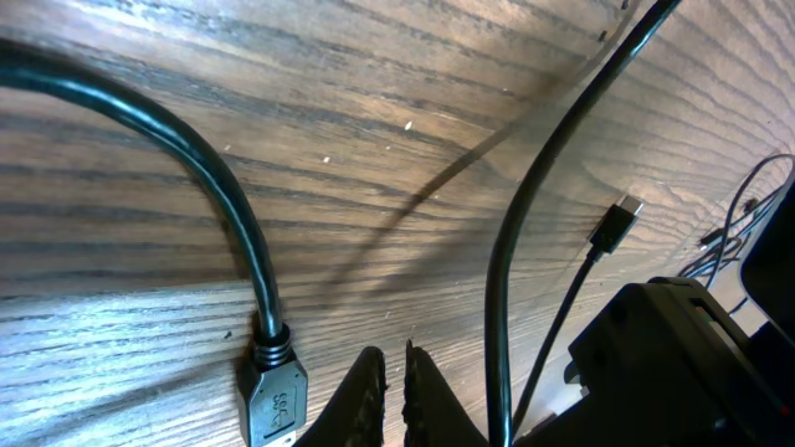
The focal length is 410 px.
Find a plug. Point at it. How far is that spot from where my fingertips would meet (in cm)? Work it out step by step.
Where the fingertips would meet: pixel (394, 367), depth ≈ 9.5 cm
Plug: pixel (271, 378), depth ≈ 9.7 cm
Forward = object depth - fingertip depth = 9.7 - 9.5 = 0.2 cm
Right of the fingertips ≈ -3.0 cm
Down from the fingertips ≈ 0.3 cm
Straight-line distance = sqrt(forward^2 + right^2 + down^2) = sqrt(0.2^2 + (-3.0)^2 + 0.3^2) = 3.0 cm
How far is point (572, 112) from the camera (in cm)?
11.1
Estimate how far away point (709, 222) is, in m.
0.420
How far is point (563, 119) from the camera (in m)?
0.112
